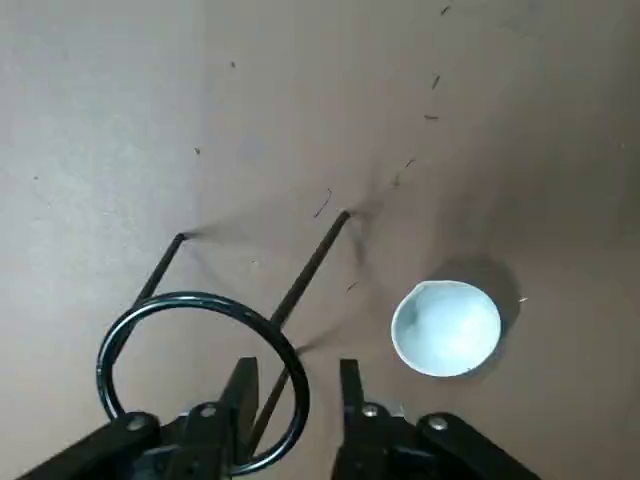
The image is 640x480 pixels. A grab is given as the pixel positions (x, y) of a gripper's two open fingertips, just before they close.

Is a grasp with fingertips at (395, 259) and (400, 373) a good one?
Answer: No

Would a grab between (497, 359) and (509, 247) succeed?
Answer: No

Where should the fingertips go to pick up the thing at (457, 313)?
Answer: [[377, 339], [505, 293]]

